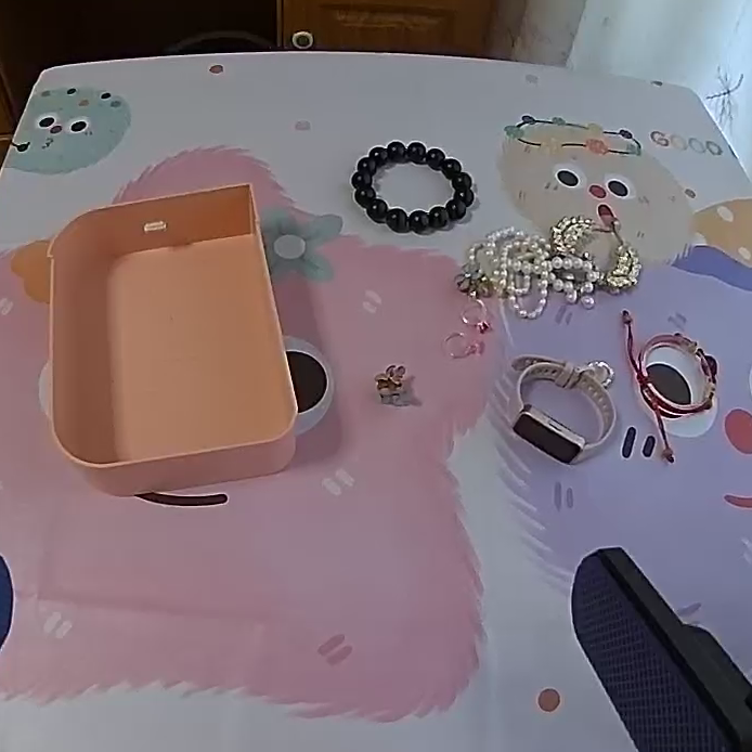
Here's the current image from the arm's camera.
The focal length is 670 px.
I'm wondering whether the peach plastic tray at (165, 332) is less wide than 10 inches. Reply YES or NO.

YES

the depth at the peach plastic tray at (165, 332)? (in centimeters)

41.6

